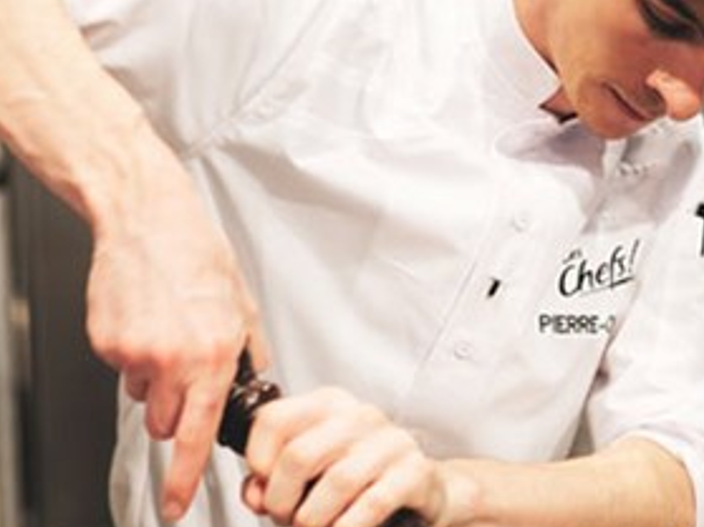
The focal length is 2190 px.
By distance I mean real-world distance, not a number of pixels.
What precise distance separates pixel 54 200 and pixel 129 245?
1.23 meters

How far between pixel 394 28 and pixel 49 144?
390 millimetres

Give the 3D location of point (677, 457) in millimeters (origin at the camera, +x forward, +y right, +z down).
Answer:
(1609, 241, 144)

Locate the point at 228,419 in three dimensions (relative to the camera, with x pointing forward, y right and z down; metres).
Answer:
(1.31, -0.07, 0.09)

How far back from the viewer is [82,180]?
1.37m

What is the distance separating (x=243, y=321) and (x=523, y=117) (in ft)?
1.49

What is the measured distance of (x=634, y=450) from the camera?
1597mm

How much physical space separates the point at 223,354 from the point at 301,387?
18.1 inches

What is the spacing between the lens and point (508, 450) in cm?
171

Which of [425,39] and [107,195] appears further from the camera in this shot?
[425,39]

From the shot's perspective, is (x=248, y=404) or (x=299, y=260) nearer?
(x=248, y=404)

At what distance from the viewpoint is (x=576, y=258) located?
1701 mm

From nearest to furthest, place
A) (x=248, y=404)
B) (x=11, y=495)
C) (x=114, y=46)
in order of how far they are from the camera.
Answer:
(x=248, y=404) → (x=114, y=46) → (x=11, y=495)

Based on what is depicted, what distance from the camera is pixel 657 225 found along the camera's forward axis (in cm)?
171

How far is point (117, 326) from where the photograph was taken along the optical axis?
4.22 feet

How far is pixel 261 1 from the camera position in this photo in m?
1.64

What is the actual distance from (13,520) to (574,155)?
1.12m

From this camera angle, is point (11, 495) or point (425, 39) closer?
point (425, 39)

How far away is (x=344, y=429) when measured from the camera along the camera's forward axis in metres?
1.31

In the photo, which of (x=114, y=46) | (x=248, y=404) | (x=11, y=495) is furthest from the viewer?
(x=11, y=495)

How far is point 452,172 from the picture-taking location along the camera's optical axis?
1697 mm

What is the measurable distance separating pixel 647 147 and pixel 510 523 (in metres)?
0.38

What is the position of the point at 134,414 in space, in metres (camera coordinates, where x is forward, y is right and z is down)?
(1.74, -0.17, 0.12)
